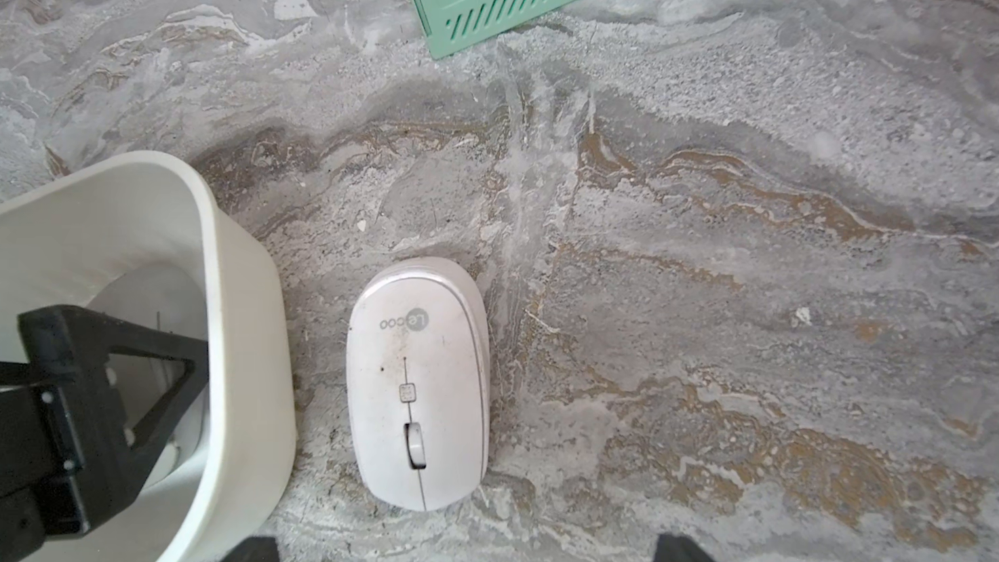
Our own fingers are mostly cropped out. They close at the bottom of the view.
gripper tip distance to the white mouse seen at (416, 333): 0.098 metres
